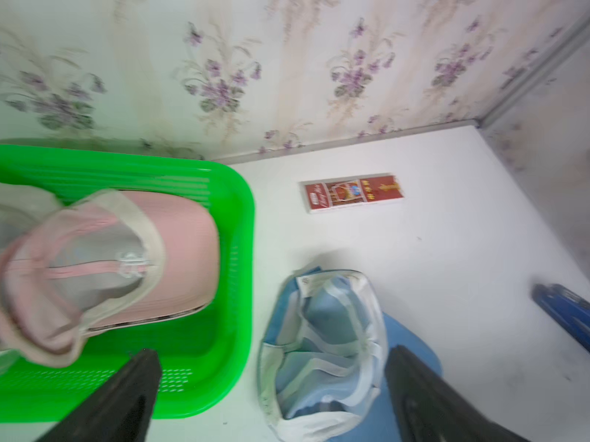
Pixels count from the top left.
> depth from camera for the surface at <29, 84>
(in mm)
Approximately 269 millimeters.
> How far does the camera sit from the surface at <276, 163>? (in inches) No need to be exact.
Approximately 19 inches.
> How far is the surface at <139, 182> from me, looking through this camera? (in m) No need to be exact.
Approximately 0.33 meters.
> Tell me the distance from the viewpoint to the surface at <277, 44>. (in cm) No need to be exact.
Approximately 34 centimeters.
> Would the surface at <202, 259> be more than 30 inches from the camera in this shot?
No.
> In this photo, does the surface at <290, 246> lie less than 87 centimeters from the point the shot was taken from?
Yes.
